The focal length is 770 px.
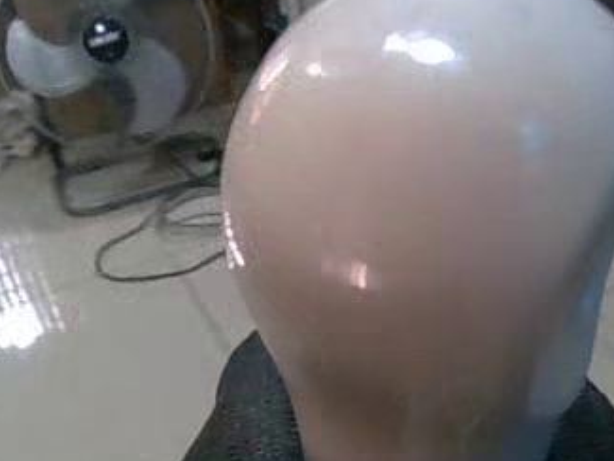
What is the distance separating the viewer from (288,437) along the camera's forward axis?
6.6 centimetres

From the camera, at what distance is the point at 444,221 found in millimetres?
66

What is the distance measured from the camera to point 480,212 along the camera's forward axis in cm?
6.6

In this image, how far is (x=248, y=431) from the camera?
68 millimetres

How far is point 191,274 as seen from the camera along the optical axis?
137.9cm
